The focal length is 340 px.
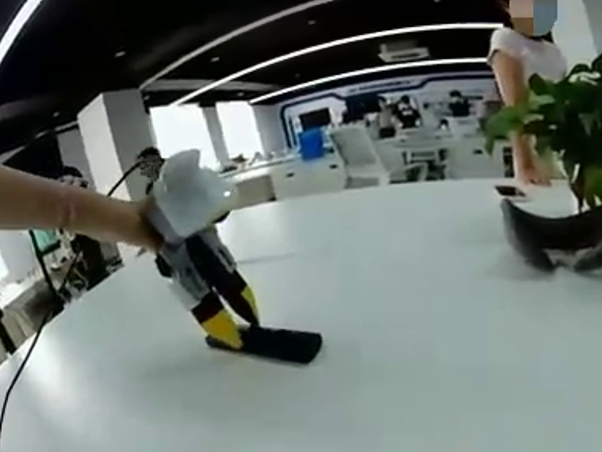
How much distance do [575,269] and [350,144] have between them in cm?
195.0

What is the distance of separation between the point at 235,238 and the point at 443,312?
0.619 meters

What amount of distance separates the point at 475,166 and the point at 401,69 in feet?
11.771

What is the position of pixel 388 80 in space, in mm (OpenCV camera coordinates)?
(1379, -2548, 5236)

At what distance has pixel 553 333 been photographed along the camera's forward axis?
0.243m

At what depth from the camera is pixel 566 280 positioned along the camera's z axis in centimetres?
31.9

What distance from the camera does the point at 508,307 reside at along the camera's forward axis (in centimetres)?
30.1

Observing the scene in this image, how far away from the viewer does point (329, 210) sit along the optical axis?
2.946 ft

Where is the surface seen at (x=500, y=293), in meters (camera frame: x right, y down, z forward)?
(0.228, 0.067, 0.332)

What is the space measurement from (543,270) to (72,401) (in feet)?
2.121

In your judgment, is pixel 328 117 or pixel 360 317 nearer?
pixel 360 317

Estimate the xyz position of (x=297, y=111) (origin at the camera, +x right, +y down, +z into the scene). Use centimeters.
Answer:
(-8.9, -201.0, 560.7)

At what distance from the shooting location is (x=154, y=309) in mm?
551

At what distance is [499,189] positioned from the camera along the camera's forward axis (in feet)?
2.571

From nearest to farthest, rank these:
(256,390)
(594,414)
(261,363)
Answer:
(594,414), (256,390), (261,363)

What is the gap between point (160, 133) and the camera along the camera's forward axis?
4766 mm

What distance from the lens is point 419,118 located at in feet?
16.495

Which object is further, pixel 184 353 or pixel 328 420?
pixel 184 353

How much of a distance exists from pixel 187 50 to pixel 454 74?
13.442 ft

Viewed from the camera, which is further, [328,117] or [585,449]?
[328,117]

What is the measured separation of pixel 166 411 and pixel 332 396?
17.0cm

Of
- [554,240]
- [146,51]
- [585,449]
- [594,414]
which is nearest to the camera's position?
[585,449]

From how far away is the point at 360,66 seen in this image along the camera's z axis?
17.470 feet
